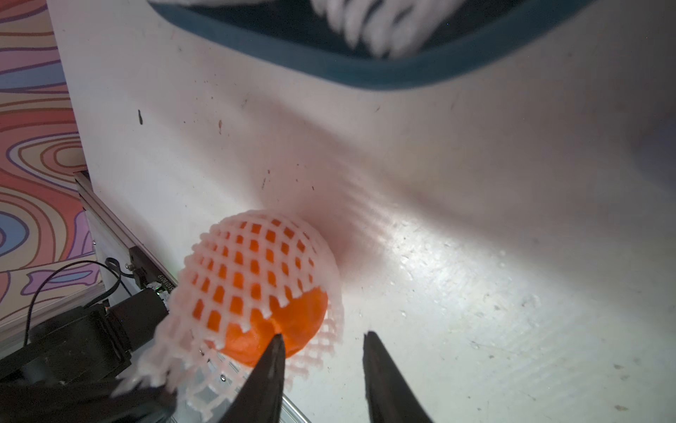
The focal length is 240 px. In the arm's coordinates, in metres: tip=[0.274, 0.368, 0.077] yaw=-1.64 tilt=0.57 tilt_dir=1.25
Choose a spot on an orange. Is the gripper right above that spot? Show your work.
Orange: at (293, 321)
Where the gripper would land: (383, 268)
Gap right in the picture: about -0.027 m
Gap up in the picture: about -0.011 m
Picture right, in the arm's axes = (cos(yaw), sin(yaw)) = (cos(-1.64), sin(-1.64)) = (-0.069, -0.998)
Picture up, in the arm's axes = (-sin(yaw), cos(yaw)) = (0.998, -0.069)
Move = gap right * picture right + gap up * picture up = -0.027 * (-0.069, -0.998) + (-0.011) * (0.998, -0.069) = (-0.009, 0.028) m
Goal = tip + move = (0.274, 0.368) + (-0.009, 0.028) = (0.265, 0.396) m
Length of the move = sqrt((-0.009)^2 + 0.028^2) = 0.029 m
Lined up (within 0.02 m)? 0.029 >= 0.02, so no
